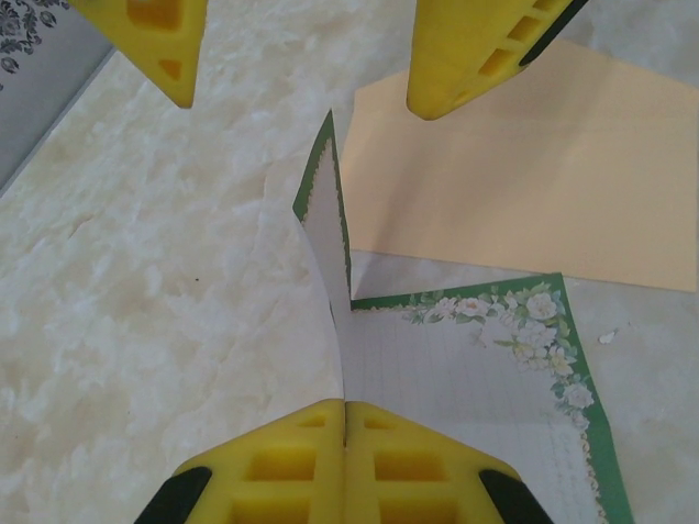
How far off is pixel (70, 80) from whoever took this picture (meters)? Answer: about 0.459 m
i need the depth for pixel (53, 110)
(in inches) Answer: about 17.9 in
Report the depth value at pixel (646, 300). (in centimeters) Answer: about 23.5 cm
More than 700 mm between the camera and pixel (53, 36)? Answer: no
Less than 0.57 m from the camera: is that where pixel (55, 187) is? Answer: yes
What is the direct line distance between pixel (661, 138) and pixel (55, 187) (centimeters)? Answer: about 48.3 cm
